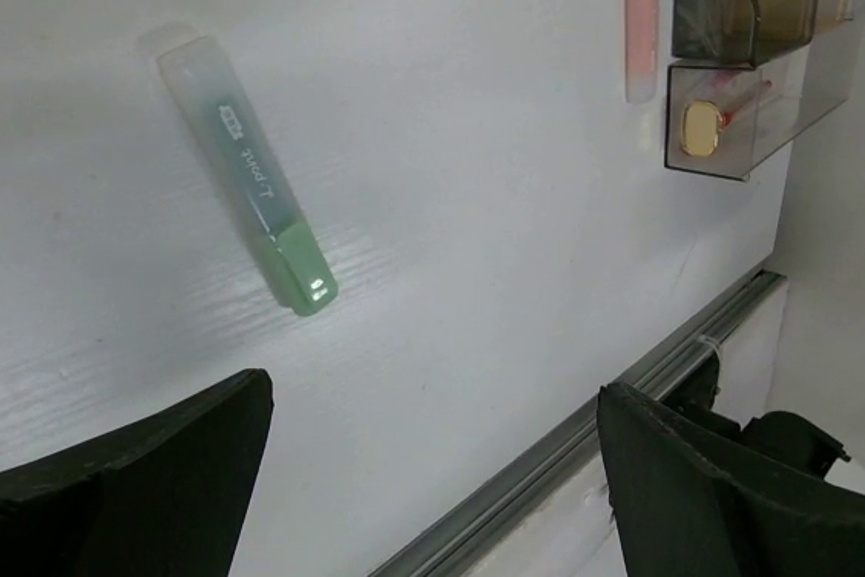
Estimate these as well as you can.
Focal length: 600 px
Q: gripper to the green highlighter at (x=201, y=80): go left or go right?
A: left
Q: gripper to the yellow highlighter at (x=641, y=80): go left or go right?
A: right
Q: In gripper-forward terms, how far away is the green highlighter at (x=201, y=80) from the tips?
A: 4.8in
